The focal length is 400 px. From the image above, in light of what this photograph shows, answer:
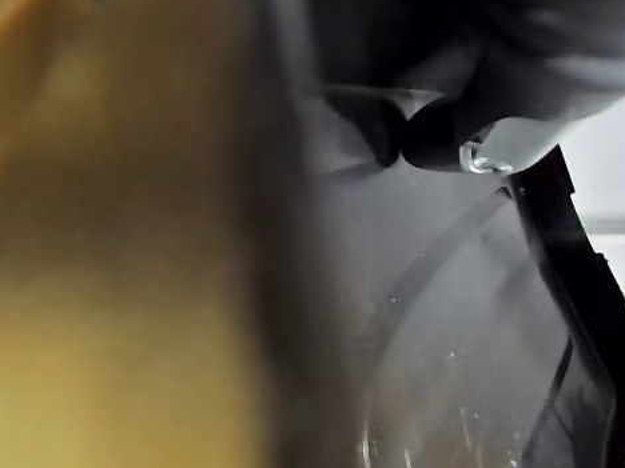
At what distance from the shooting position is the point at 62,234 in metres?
0.076

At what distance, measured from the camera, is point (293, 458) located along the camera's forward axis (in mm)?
74

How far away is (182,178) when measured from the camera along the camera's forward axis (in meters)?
0.076

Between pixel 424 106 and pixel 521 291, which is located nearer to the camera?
pixel 424 106

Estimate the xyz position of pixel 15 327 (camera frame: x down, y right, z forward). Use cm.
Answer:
(1.7, -5.3, 7.1)

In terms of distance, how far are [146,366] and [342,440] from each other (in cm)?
4.1

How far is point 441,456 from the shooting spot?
13.2cm

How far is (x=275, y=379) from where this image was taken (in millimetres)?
77

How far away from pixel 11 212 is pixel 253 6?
0.204ft

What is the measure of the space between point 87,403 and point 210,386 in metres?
0.020

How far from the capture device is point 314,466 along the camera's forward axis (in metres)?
0.076

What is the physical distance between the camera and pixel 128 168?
7.6 cm

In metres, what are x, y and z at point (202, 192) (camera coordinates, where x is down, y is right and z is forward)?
(-0.008, -0.021, 0.077)

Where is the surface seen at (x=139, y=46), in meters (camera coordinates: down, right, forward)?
(-0.036, -0.033, 0.075)

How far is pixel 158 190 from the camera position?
76 millimetres

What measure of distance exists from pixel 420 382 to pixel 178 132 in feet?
0.264

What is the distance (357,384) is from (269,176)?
0.047m

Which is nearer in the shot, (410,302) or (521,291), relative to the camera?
(410,302)

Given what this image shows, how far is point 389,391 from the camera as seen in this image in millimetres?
94

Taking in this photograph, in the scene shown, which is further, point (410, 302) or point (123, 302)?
point (410, 302)

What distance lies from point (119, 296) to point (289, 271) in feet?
0.106

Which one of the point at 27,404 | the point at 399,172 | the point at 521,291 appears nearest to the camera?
the point at 27,404

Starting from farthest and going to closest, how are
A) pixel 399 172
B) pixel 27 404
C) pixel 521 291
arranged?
pixel 521 291, pixel 399 172, pixel 27 404
